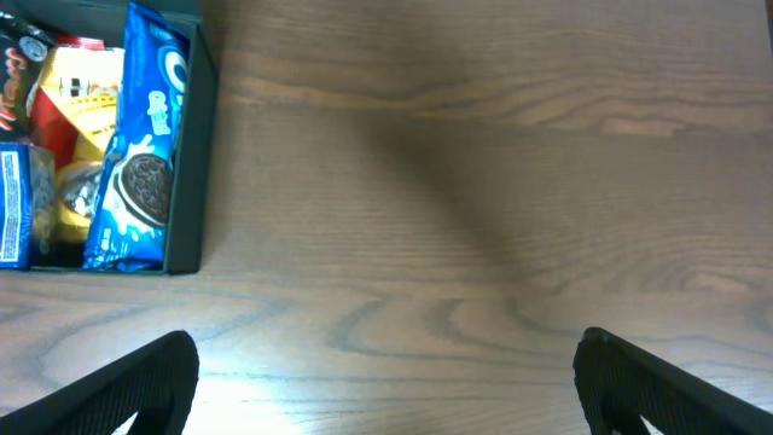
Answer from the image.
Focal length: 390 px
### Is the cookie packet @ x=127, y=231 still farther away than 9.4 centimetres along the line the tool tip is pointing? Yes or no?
Yes.

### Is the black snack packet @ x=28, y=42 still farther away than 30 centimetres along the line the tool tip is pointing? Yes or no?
No.

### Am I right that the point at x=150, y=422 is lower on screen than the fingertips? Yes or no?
Yes.

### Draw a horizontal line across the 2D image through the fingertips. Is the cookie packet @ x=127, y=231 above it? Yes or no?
Yes.

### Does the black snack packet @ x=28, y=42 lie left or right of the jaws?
Left.

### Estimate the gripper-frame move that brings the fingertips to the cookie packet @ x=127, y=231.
165 millimetres to the left / 42 millimetres down / 149 millimetres forward.

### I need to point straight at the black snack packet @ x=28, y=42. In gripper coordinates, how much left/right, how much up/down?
255 millimetres to the left / 68 millimetres up.

